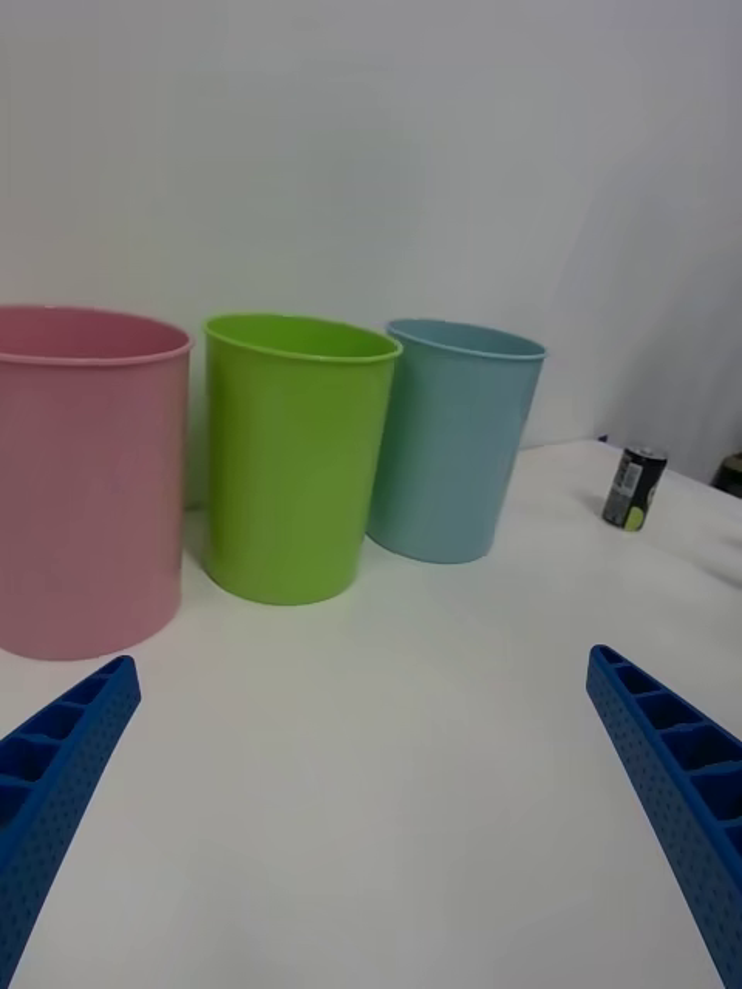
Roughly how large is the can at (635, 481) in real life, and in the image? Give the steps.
Actual size ~ 10.1 cm
Edges: (618, 526), (648, 448)
Apparent size = sqrt((648 - 618)**2 + (526 - 448)**2) = 84 px
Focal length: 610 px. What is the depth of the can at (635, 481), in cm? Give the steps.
Depth = focal length * actual size / apparent size = 610 * 10.1 / 84 = 73.3 cm
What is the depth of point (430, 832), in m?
0.34
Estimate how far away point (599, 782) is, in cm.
38.3
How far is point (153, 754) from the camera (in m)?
0.36
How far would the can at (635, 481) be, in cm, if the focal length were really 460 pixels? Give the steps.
Depth = focal length * actual size / apparent size = 460 * 10.1 / 84 = 55.3 cm
